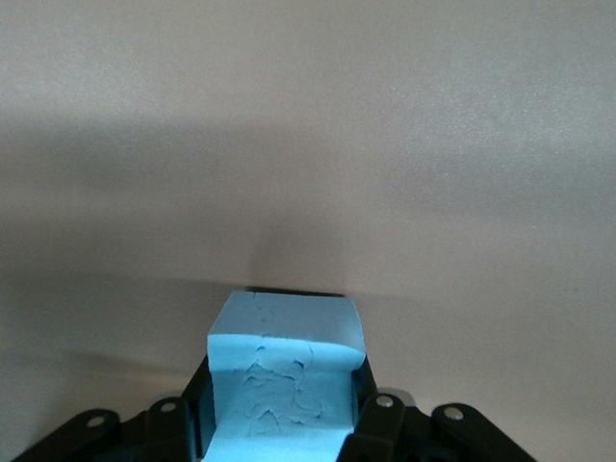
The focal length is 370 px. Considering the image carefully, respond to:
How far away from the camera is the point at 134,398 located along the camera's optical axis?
21.6 centimetres

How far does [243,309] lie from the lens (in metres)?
0.157

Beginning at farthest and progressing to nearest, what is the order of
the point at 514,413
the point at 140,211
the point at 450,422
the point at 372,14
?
the point at 514,413 > the point at 140,211 > the point at 372,14 > the point at 450,422

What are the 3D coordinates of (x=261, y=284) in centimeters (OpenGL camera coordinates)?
(-2.6, -2.7, -19.6)

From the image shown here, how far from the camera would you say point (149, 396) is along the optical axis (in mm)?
216

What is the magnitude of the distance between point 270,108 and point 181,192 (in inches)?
2.40

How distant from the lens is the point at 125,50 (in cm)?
17.0

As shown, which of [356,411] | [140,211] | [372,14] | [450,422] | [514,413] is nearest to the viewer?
[450,422]

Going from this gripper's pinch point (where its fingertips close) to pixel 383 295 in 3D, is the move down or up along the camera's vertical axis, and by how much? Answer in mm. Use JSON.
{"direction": "up", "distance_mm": 27}

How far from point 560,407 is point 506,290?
0.265ft

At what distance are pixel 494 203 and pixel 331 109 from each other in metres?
0.091

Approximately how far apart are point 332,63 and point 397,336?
14.2 centimetres

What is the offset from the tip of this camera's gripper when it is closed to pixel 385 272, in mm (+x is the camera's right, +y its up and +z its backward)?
(50, 39, -28)

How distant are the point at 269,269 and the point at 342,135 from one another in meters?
0.076

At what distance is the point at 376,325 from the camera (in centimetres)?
20.0

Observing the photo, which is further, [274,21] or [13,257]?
[13,257]

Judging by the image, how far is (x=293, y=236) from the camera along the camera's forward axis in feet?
0.620

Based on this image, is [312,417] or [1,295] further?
[1,295]

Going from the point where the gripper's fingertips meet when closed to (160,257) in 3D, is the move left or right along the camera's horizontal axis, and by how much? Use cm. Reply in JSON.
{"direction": "left", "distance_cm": 6.8}

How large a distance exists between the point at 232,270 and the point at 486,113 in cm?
14.6

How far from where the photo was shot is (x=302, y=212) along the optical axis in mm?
186

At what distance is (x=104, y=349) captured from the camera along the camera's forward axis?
20.9 cm

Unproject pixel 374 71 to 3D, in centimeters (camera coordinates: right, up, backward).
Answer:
(2.9, 7.3, -16.9)

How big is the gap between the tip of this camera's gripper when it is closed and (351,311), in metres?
0.039

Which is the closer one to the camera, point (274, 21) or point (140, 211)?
point (274, 21)

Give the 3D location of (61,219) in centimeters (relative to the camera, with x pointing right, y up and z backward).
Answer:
(-12.9, 0.7, -19.1)

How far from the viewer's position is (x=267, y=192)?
0.184 metres
